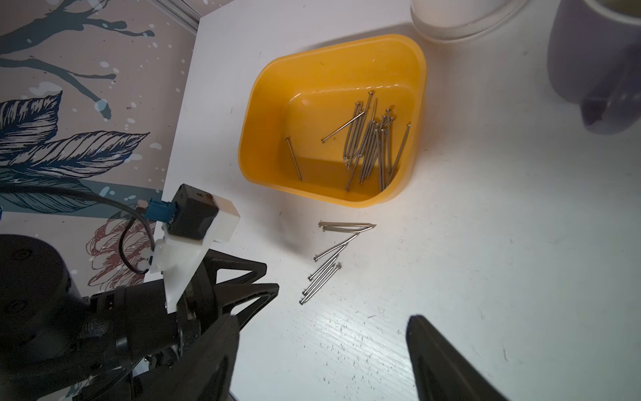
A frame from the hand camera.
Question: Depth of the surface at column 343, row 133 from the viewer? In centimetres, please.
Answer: 31.0 cm from the camera.

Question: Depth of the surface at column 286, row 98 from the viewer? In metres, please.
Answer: Somewhere near 0.360 m.

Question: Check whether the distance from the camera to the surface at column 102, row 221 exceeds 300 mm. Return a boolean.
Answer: true

